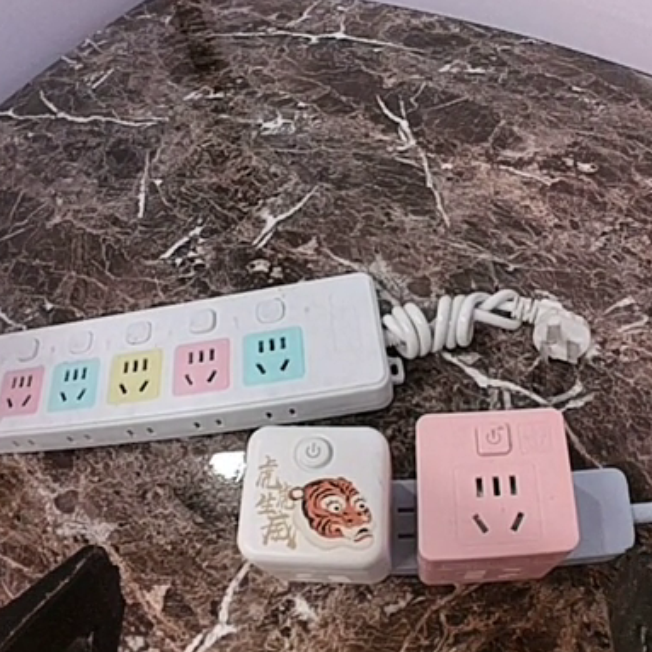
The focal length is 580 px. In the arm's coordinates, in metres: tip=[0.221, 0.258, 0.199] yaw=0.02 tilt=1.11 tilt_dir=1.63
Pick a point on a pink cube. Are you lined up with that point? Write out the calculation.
Pink cube: pixel (497, 521)
Spot straight below the gripper: (405, 647)
Error right in the image: about 0.038 m
Error up in the image: about 0.039 m
Image right, in the arm's axes = (cos(yaw), sin(yaw)) = (cos(0.02), sin(0.02)) = (1.000, 0.020)
Image up, in the arm's axes = (-sin(yaw), cos(yaw)) = (-0.020, 1.000)
Move = error right * image right + error up * image up = 0.038 * (1.000, 0.020) + 0.039 * (-0.020, 1.000) = (0.037, 0.040) m
Goal = tip + move = (0.221, 0.258) + (0.037, 0.040) = (0.258, 0.298) m
Length of the move = sqrt(0.037^2 + 0.040^2) = 0.054 m
Lined up (within 0.02 m)? 0.054 >= 0.02, so no
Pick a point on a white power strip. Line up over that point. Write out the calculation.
White power strip: pixel (290, 353)
Spot straight below the gripper: (405, 647)
Error right in the image: about -0.057 m
Error up in the image: about 0.151 m
Image right, in the arm's axes = (cos(yaw), sin(yaw)) = (cos(0.02), sin(0.02)) = (1.000, 0.020)
Image up, in the arm's axes = (-sin(yaw), cos(yaw)) = (-0.020, 1.000)
Move = error right * image right + error up * image up = -0.057 * (1.000, 0.020) + 0.151 * (-0.020, 1.000) = (-0.060, 0.150) m
Goal = tip + move = (0.221, 0.258) + (-0.060, 0.150) = (0.161, 0.408) m
Length of the move = sqrt((-0.060)^2 + 0.150^2) = 0.162 m
Already lined up (within 0.02 m)? 0.162 >= 0.02, so no
